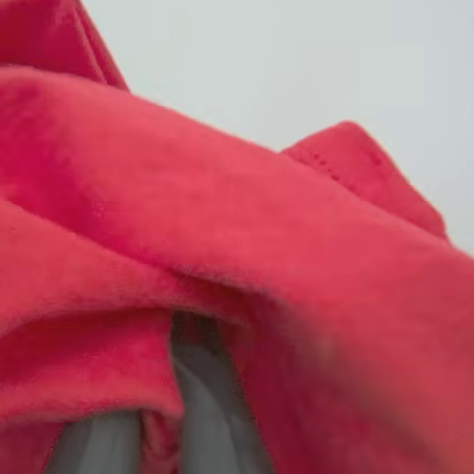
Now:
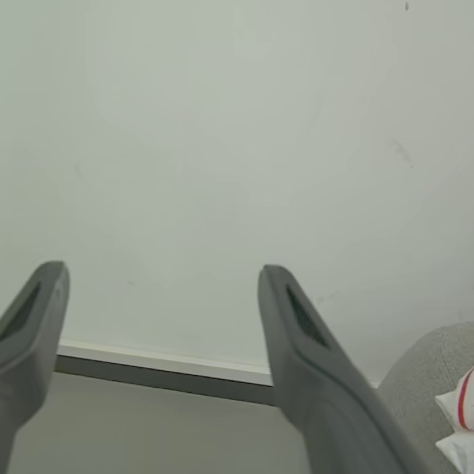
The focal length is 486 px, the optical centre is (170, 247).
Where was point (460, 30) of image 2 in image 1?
out of view
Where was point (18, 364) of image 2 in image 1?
on the gripper
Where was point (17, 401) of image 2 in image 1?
on the gripper
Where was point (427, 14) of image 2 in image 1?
out of view
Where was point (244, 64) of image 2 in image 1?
out of view
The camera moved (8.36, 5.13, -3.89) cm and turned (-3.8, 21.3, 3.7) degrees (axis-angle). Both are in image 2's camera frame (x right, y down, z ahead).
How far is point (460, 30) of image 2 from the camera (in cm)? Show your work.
Same point in image 1: out of view, so can't triangulate
Depth by eye ≈ 52.3 cm
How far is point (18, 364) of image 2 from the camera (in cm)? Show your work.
Same point in image 1: it moves with the camera, so can't triangulate
Depth by eye ≈ 8.1 cm
